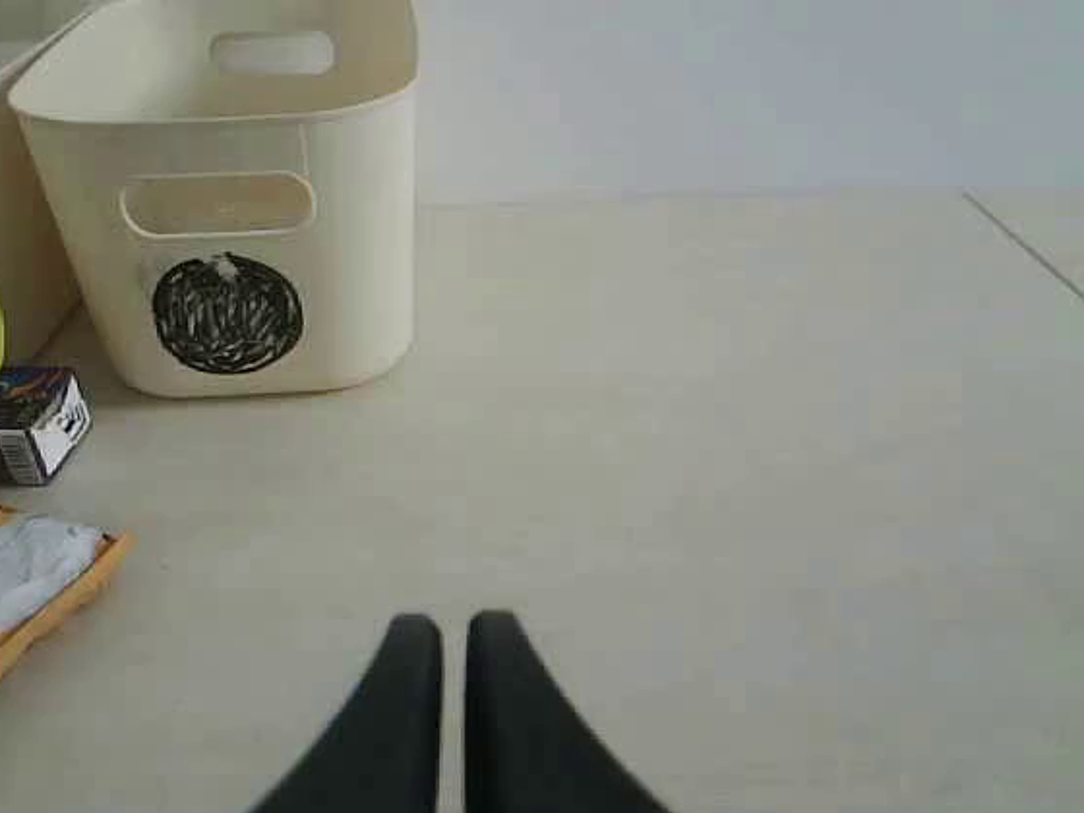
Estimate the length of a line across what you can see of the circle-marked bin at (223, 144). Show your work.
True size ~ 15.9 cm
Edge pixels: (49, 198), (413, 198)
Size in the image = 413 - 49 = 364 px
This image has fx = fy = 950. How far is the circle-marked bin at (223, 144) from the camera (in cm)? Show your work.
Distance = focal length * true size / size in the image = 950 * 15.9 / 364 = 41.5 cm
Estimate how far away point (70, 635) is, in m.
0.352
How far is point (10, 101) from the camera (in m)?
0.401
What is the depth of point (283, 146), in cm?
38.9
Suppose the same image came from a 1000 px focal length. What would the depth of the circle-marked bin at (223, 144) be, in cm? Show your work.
Distance = focal length * true size / size in the image = 1000 * 15.9 / 364 = 43.7 cm
